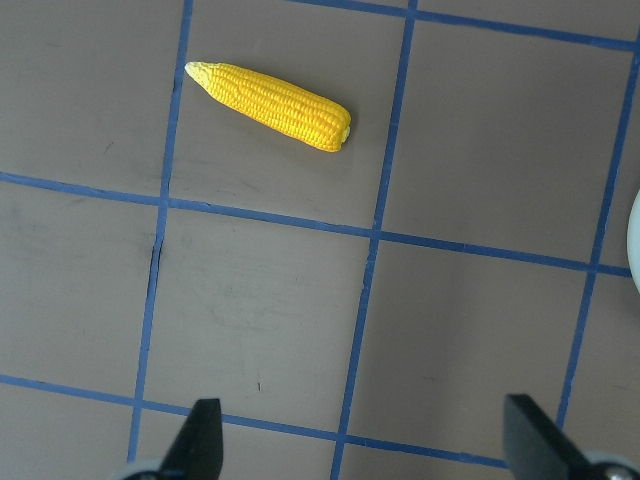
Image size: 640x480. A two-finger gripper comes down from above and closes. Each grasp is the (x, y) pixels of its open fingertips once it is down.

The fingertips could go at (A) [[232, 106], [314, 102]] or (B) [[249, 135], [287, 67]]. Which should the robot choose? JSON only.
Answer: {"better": "B", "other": "too_narrow"}

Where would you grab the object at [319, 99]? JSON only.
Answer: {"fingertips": [[255, 132], [280, 71]]}

